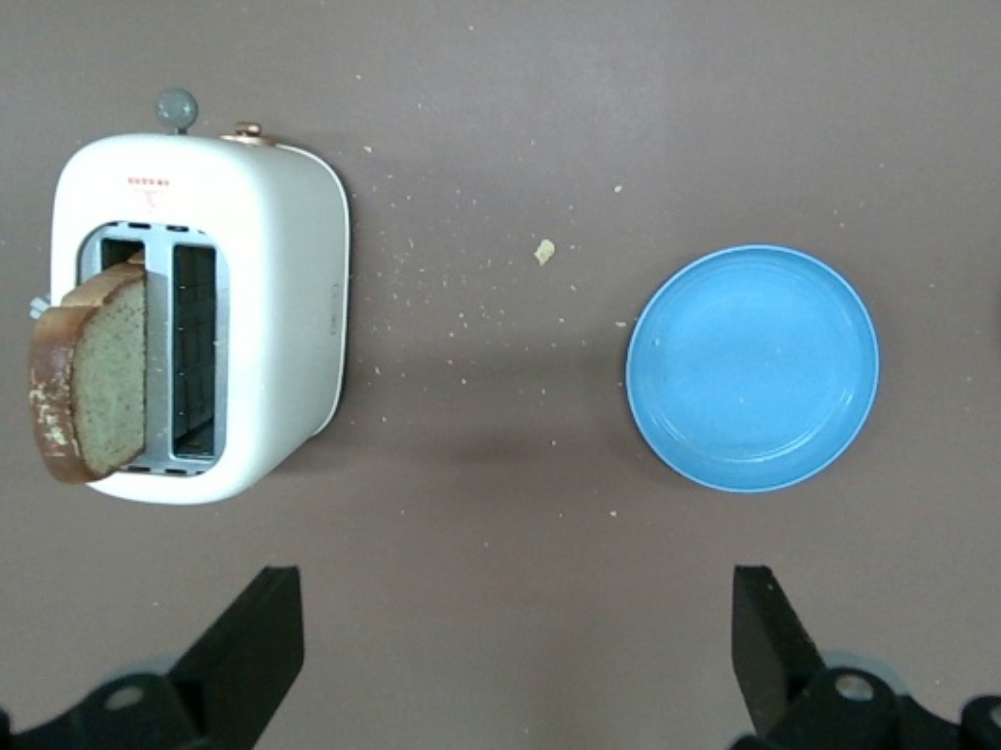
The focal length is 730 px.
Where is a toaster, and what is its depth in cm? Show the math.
Location: (240, 217)
Endpoints: (200, 136), (200, 502)
Apparent size = 502 - 136 = 366 px
True size ~ 21.7 cm
Depth = focal length * true size / apparent size = 730 * 21.7 / 366 = 43.3 cm
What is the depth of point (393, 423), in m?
0.598
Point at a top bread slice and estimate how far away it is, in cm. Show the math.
Location: (89, 340)
Endpoints: (88, 279), (88, 481)
Apparent size = 481 - 279 = 202 px
True size ~ 10.6 cm
Depth = focal length * true size / apparent size = 730 * 10.6 / 202 = 38.3 cm
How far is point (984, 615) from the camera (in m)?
0.625
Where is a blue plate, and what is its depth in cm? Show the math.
Location: (754, 345)
Endpoints: (626, 368), (877, 368)
Apparent size = 877 - 626 = 251 px
True size ~ 19.7 cm
Depth = focal length * true size / apparent size = 730 * 19.7 / 251 = 57.3 cm
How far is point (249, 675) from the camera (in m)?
0.125
